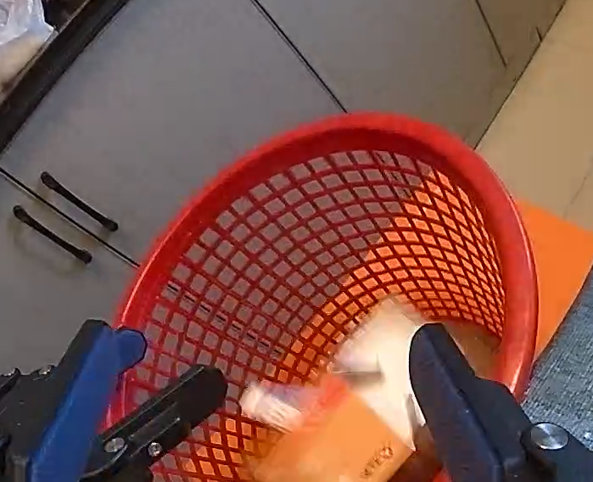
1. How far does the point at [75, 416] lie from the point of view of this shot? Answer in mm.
84 mm
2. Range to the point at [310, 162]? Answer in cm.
26.3 cm
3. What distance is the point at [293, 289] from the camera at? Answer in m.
0.311 m
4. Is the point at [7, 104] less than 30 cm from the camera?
no
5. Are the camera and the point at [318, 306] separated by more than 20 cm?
yes
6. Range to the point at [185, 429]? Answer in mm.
168 mm
